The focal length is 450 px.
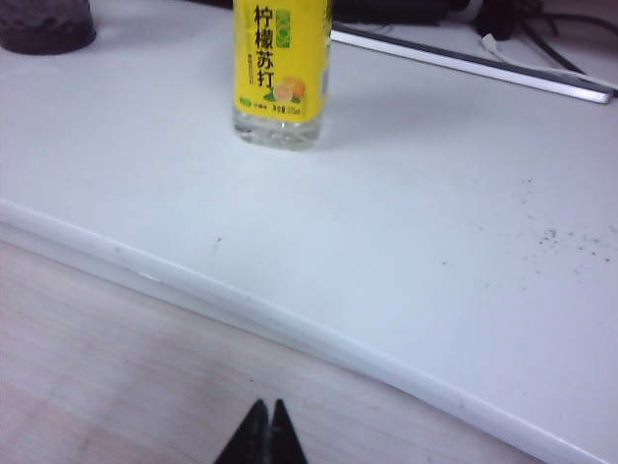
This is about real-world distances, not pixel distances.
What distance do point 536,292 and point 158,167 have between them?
20.9 cm

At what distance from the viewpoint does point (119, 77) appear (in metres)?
0.33

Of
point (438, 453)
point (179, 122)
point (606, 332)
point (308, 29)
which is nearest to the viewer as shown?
point (438, 453)

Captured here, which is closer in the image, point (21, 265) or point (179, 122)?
point (21, 265)

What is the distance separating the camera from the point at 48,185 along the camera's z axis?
0.24 m

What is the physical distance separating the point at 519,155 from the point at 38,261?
0.29 meters

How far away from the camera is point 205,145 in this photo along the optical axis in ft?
0.91

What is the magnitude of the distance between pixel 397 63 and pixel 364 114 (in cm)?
10.3

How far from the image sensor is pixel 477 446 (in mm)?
168

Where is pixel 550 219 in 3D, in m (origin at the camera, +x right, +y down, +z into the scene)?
(0.136, -0.007, 0.250)

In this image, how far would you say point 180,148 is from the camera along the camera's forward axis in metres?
0.27

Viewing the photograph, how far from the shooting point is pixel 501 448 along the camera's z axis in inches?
6.61

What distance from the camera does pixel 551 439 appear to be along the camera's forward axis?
0.16 metres

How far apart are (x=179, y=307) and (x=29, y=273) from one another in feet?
0.25

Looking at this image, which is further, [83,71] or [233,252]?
[83,71]

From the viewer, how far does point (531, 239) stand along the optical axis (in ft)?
0.78

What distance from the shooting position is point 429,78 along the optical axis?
37.6 centimetres

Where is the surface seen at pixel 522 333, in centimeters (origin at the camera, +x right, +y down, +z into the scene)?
(9.2, 4.4, 19.2)

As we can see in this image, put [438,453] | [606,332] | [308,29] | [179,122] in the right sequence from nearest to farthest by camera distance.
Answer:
[438,453] < [606,332] < [308,29] < [179,122]

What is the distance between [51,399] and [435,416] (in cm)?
14.7

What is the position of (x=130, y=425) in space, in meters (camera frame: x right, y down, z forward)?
(-0.066, 0.071, 0.166)

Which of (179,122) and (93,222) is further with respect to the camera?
(179,122)

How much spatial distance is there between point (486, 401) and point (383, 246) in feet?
0.28
